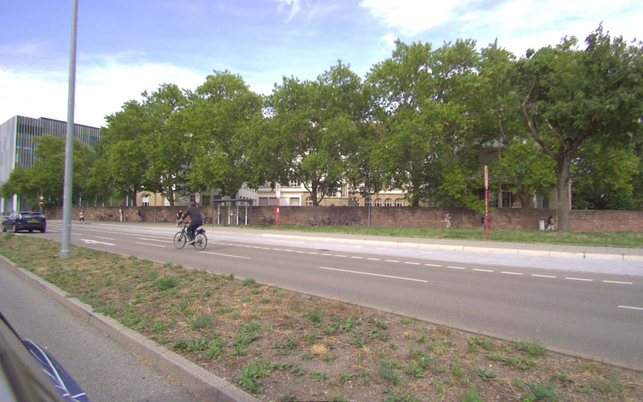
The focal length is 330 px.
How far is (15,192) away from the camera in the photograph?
5757 cm

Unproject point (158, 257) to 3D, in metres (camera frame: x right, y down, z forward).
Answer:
(-5.23, 1.84, 11.07)

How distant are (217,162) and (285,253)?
22.2 metres

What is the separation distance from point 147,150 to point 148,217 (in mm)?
13030

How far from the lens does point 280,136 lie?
3612cm

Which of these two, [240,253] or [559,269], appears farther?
[240,253]

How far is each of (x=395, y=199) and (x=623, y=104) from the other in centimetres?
5904

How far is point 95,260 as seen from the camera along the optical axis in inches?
376

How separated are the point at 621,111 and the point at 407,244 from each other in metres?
11.0

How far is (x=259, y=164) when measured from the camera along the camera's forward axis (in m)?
34.0

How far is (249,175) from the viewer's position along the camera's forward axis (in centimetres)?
3762

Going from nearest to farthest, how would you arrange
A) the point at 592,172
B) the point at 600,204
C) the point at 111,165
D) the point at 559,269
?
the point at 559,269 < the point at 592,172 < the point at 111,165 < the point at 600,204

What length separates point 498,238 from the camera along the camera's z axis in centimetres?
1691

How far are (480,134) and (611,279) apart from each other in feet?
114

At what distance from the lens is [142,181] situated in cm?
4540

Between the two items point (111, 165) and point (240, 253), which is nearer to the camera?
point (240, 253)

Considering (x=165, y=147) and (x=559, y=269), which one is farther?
(x=165, y=147)

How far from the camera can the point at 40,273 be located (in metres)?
7.45

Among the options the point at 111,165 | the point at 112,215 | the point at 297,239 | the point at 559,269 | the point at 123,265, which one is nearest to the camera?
the point at 123,265

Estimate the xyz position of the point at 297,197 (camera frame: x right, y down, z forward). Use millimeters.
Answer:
(-4064, -502, 70660)

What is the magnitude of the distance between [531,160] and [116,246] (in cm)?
3665

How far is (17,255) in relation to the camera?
10886 millimetres

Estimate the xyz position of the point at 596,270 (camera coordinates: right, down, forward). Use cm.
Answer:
(786, 193, 937)
